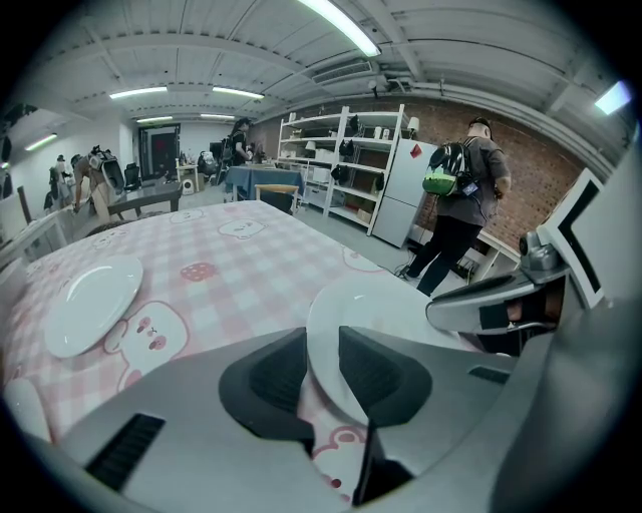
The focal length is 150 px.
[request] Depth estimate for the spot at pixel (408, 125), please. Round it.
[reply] About 167 cm
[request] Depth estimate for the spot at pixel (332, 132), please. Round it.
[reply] About 259 cm
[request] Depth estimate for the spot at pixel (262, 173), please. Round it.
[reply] About 138 cm
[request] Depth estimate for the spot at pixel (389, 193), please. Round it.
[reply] About 218 cm
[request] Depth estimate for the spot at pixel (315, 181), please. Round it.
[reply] About 295 cm
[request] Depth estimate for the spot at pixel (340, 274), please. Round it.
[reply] About 20 cm
